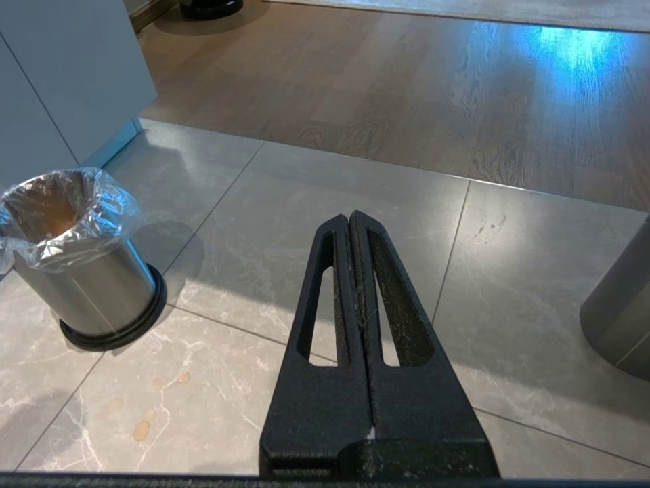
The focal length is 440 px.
Depth to the point at (215, 250), please. Answer in a sentence. Answer: The camera is separated from the point at (215, 250) by 1014 mm.
The point at (76, 217) — depth? Answer in a sentence. Answer: Seen from the camera, the point at (76, 217) lies at a depth of 808 mm.
Quick one: the point at (646, 52) nearer the lens than the point at (101, 133)? Answer: No.
What depth would a depth sensor at the camera report for the point at (485, 36)? Answer in a sentence. Answer: The point at (485, 36) appears at a camera distance of 1626 mm.
How far back from the lens is the point at (95, 78)? Answer in a sentence. Answer: The camera is separated from the point at (95, 78) by 1083 mm.
The point at (510, 224) is how far from the camera? Answer in a sentence. Answer: From the lens, the point at (510, 224) is about 1014 mm away.
